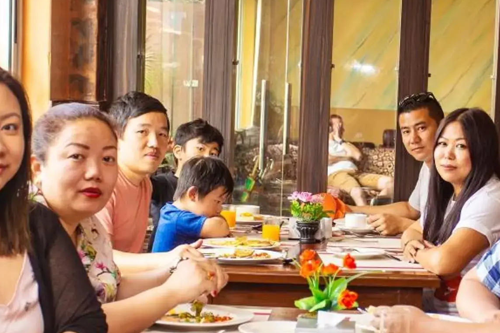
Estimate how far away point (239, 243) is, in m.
4.184
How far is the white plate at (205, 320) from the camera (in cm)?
264.3
